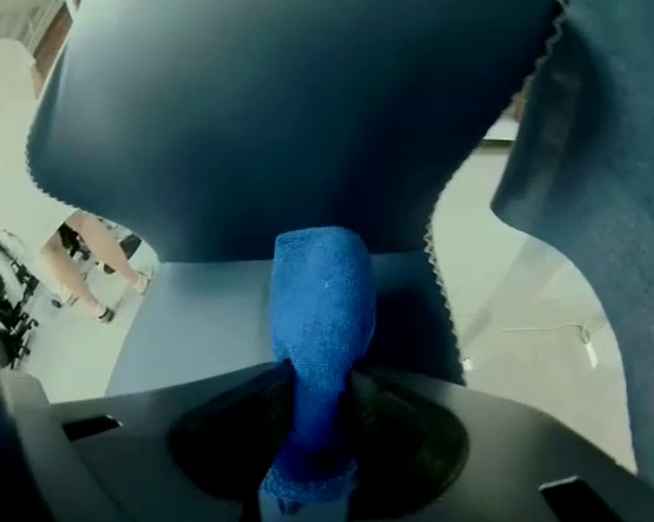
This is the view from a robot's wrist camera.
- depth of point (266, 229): 19 cm.
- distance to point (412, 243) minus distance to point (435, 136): 8 cm.
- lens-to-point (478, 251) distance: 67 cm.
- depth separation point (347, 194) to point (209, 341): 3 cm.
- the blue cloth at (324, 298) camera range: 10 cm.
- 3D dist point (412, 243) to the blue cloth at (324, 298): 12 cm.
